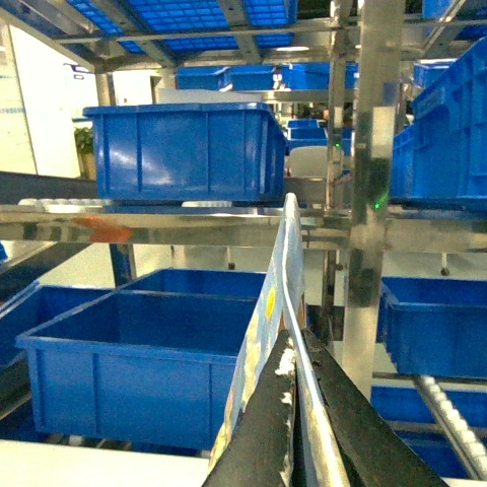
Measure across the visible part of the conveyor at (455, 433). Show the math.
Actual size ≈ 4.4 cm
Edges: (448, 439), (468, 425)
Size in the image = √((468 − 448)² + (439 − 425)²) = 24 px
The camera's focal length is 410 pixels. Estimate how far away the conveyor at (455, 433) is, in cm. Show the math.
Depth = focal length × actual size / size in the image = 410 × 4.4 / 24 = 75.2 cm
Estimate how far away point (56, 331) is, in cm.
75.3
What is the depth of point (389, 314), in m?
1.017
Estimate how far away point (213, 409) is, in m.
0.645
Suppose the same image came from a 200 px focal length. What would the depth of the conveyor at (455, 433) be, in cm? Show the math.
Depth = focal length × actual size / size in the image = 200 × 4.4 / 24 = 36.7 cm
